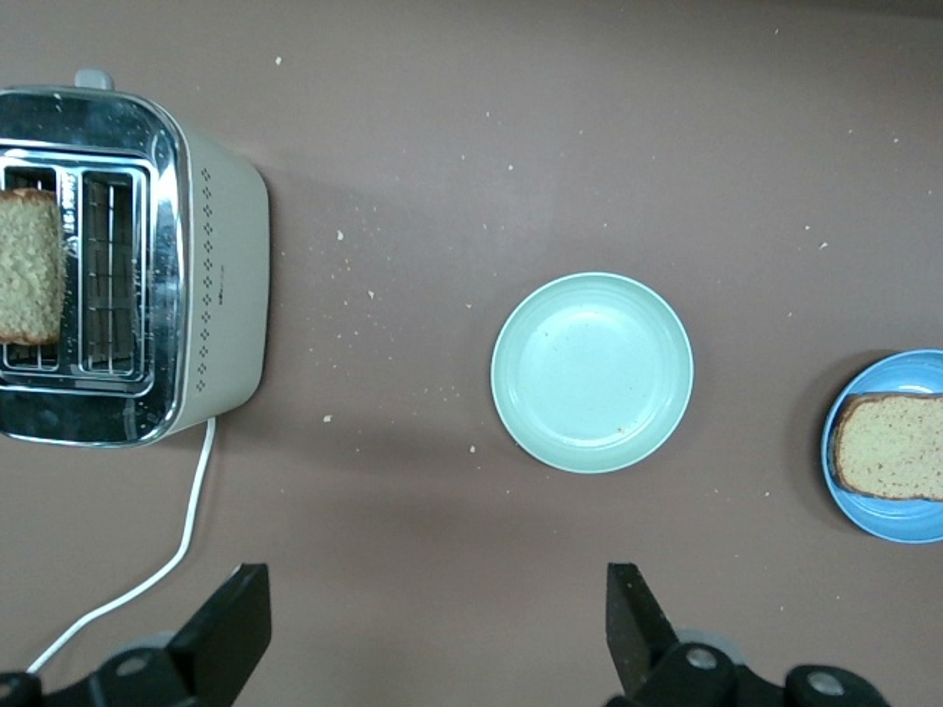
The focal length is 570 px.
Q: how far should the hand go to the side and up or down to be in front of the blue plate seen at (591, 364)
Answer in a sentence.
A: Before approaching the blue plate seen at (591, 364), the arm must first move 12.5 cm to the right and 2.2 cm up.
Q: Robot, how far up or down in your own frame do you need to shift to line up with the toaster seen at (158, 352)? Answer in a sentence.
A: The TCP, moving up or down in the tool frame to center on the toaster, needs to go 4.7 cm up.
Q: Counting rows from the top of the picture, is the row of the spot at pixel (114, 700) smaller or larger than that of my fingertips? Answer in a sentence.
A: The row number is larger for the spot at pixel (114, 700).
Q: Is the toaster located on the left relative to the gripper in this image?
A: Yes
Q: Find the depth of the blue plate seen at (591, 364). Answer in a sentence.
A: Looking through the camera, the blue plate seen at (591, 364) is about 57.2 cm away.
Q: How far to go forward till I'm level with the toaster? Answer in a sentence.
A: Along where the gripper points, the separation between its tips and the toaster is 23.4 cm.
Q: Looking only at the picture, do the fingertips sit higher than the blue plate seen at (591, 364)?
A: No.
